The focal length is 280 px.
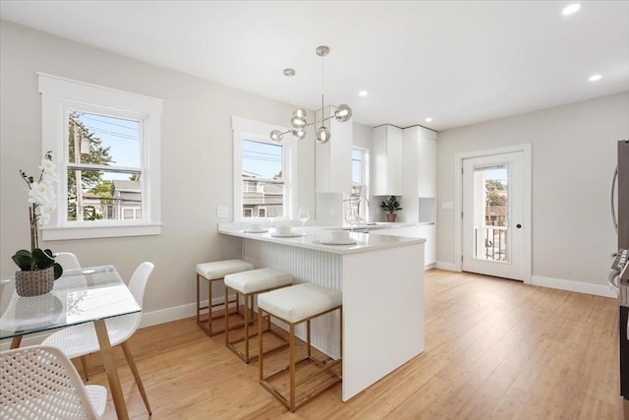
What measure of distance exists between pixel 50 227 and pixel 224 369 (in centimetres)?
194

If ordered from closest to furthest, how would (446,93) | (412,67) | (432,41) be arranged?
(432,41), (412,67), (446,93)

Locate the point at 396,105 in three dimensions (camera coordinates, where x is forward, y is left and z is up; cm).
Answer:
(423, -123, 156)

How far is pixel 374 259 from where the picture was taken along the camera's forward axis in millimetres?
1959

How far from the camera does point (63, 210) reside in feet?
8.41

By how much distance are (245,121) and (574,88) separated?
4186 millimetres

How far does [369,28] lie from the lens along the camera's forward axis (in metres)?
2.38

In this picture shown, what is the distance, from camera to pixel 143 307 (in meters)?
2.93

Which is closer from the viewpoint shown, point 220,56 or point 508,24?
point 508,24

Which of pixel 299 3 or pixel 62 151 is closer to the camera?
pixel 299 3

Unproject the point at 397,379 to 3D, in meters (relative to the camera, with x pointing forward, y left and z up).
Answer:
(2.02, -0.59, -1.21)

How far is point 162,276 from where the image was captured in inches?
119

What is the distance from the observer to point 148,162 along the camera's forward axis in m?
2.97

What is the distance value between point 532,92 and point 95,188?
17.3 ft

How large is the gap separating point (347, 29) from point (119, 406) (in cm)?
291

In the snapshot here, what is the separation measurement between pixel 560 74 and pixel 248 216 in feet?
13.3

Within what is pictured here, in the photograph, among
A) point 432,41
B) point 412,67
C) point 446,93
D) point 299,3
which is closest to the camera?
point 299,3

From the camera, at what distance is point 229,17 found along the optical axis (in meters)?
2.24

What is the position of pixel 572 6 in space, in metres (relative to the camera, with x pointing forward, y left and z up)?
(2.11, -1.93, 1.52)

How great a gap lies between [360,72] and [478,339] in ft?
9.74

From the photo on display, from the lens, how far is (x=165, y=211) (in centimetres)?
304

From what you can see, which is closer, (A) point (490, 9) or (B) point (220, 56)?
(A) point (490, 9)

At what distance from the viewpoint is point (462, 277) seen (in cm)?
486
